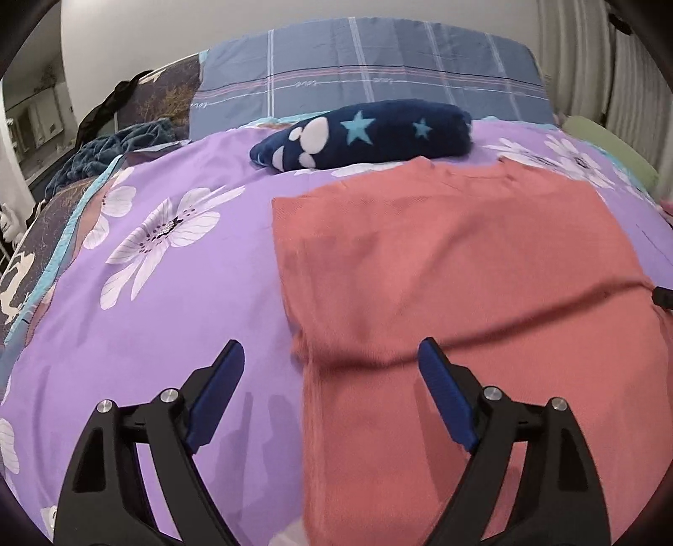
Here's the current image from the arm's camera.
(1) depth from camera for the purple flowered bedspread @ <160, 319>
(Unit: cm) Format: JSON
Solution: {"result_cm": 17.7}
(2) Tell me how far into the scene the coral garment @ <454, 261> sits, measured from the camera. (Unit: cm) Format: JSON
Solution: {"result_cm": 16.2}
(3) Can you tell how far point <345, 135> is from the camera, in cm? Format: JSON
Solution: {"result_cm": 34.2}
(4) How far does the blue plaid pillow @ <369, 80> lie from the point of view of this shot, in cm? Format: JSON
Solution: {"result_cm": 67.0}
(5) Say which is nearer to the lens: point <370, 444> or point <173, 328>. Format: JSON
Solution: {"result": "point <370, 444>"}
